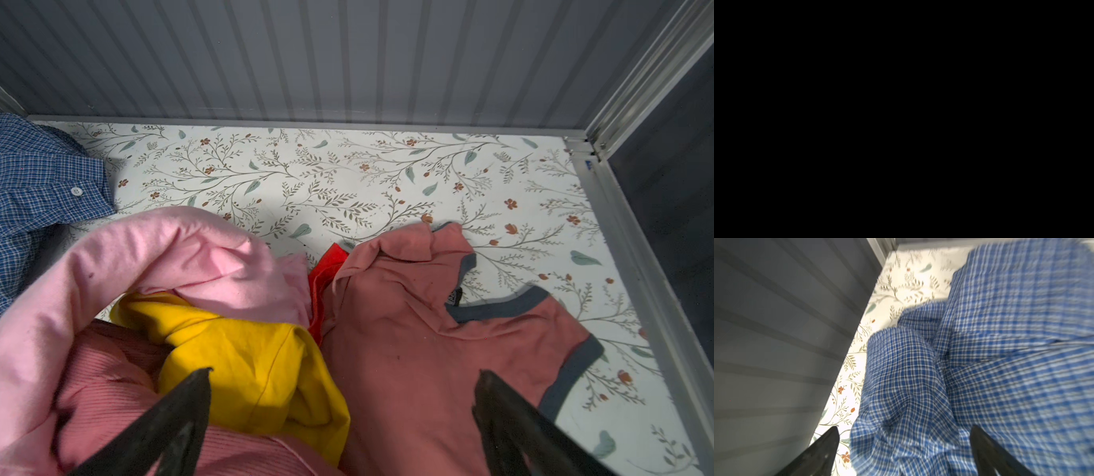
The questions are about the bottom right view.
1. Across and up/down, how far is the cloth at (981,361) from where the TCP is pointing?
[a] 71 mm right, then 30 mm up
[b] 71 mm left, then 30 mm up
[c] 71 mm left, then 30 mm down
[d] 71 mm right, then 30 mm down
a
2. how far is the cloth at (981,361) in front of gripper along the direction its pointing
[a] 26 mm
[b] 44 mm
b
